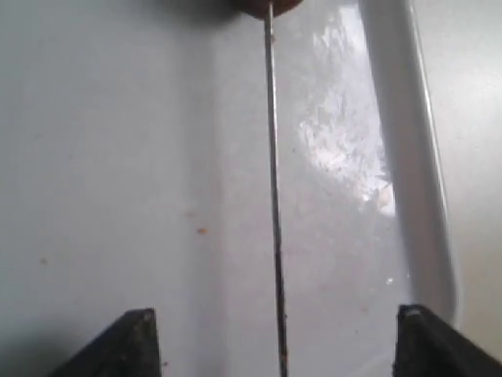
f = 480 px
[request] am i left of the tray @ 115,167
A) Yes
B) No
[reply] B
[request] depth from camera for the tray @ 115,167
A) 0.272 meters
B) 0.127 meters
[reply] B
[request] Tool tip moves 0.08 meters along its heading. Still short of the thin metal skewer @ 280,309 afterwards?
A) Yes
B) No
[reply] B
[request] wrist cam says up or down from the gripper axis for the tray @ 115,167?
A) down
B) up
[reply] B
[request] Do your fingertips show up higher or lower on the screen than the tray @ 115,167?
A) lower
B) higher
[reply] A
